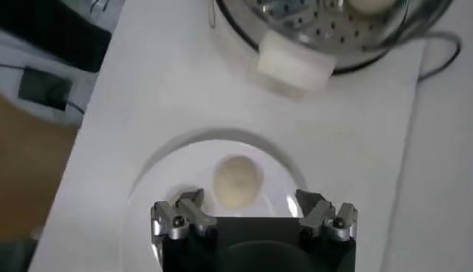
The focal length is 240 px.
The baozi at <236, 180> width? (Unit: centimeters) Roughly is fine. 8 centimeters
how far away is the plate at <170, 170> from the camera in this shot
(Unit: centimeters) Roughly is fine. 38 centimeters
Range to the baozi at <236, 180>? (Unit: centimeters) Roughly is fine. 40 centimeters
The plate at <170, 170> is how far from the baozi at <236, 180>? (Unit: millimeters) 108 millimeters
